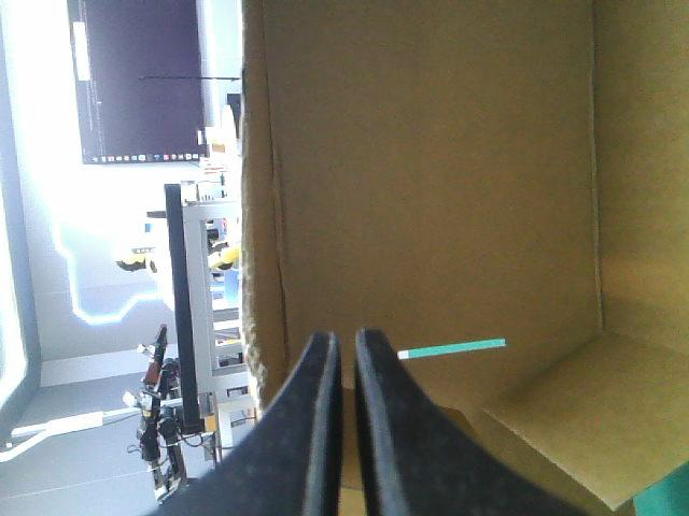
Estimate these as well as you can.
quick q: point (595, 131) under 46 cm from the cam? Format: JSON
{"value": true}
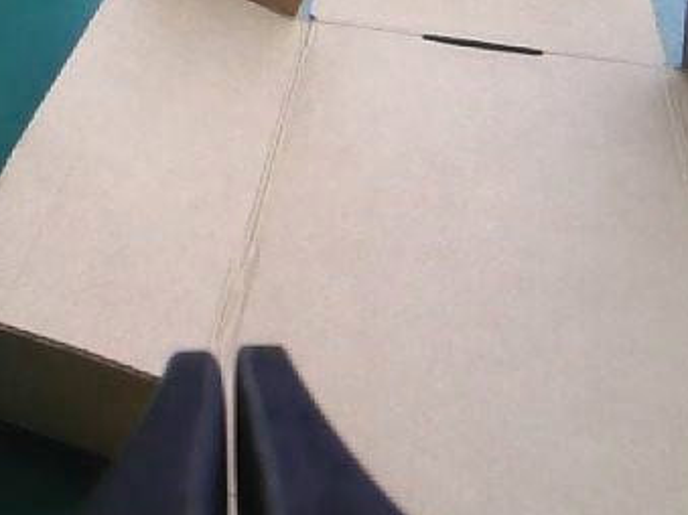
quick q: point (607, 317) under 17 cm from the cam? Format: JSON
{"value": false}
